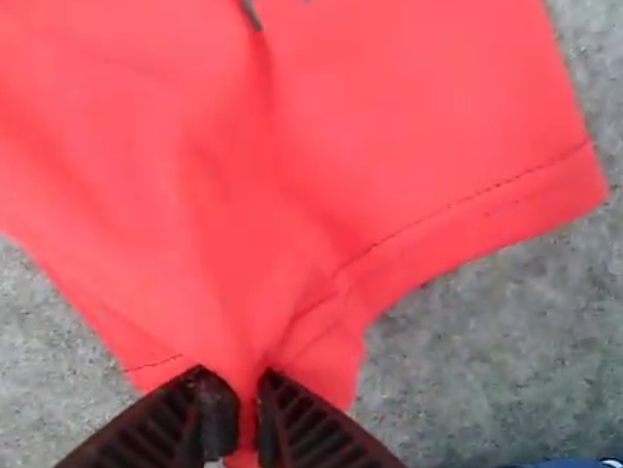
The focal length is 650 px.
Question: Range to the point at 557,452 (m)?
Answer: 0.218 metres

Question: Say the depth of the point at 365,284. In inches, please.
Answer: 6.9 inches

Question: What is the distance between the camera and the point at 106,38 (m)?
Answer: 0.152 metres

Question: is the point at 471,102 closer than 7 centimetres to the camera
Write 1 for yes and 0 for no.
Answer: 0

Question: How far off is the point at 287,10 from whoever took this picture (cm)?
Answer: 16.3 centimetres

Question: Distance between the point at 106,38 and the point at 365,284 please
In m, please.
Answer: 0.089 metres

